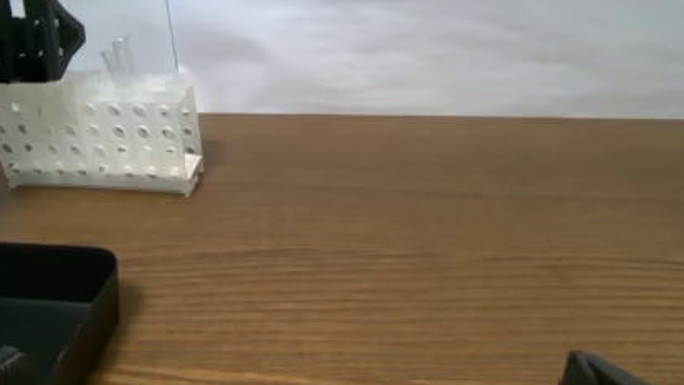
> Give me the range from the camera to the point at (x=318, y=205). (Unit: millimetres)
466
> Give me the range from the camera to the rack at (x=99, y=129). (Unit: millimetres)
446
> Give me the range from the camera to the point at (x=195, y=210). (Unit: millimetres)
456
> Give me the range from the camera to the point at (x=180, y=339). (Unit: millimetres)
326
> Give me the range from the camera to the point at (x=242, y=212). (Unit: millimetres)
456
